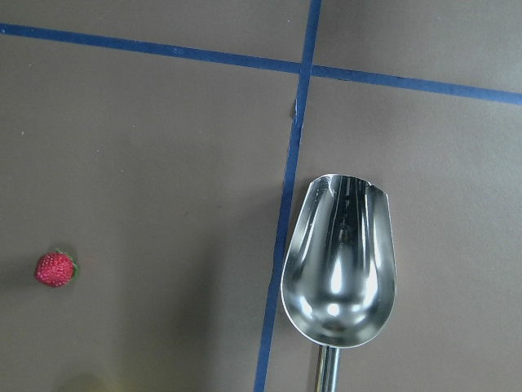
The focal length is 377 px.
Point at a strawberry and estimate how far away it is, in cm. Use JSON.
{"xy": [56, 269], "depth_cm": 33.6}
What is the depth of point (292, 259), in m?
0.340
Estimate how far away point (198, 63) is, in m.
0.350
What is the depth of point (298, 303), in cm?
33.3
